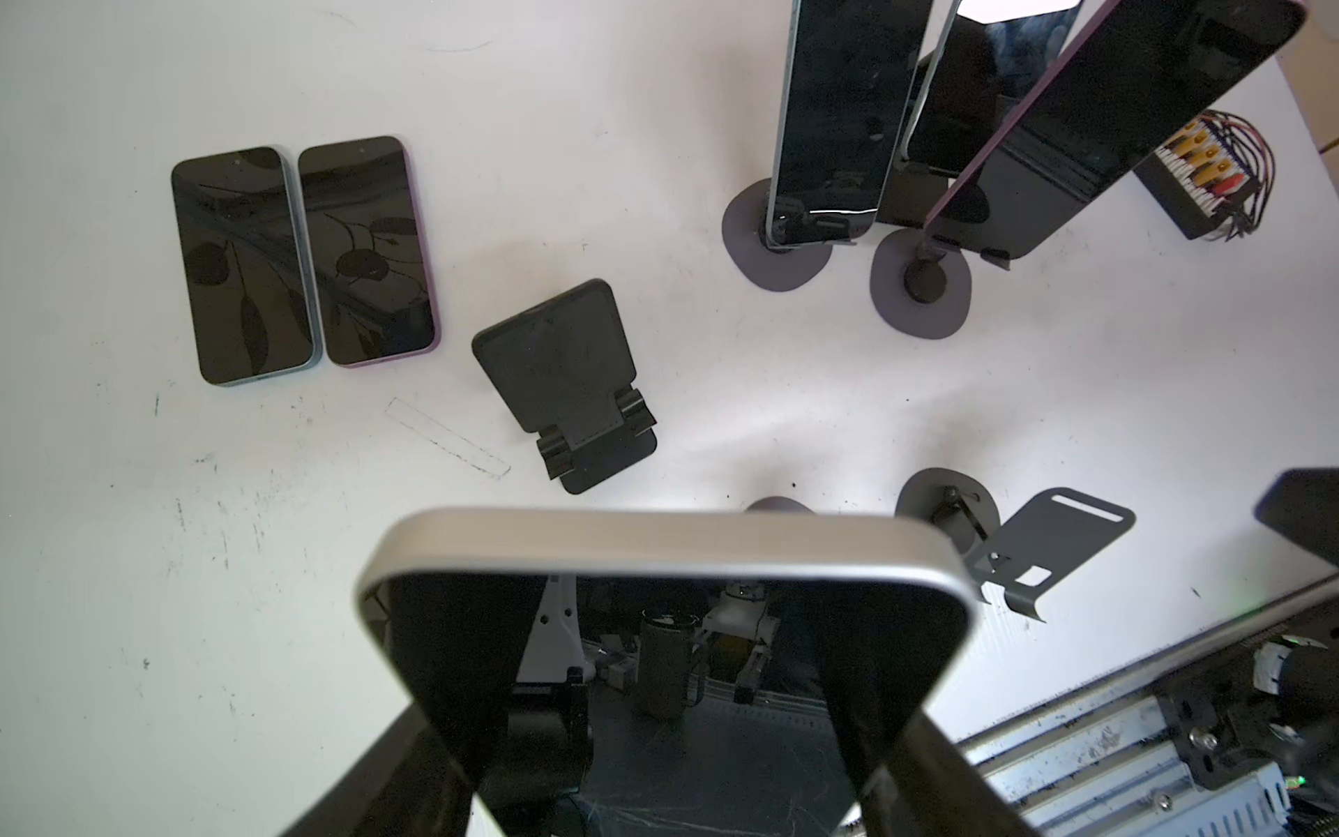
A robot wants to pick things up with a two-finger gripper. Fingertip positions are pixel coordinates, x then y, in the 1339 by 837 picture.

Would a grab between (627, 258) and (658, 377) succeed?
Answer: No

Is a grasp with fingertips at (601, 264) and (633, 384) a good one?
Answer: Yes

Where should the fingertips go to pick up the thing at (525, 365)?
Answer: [[478, 396], [637, 316]]

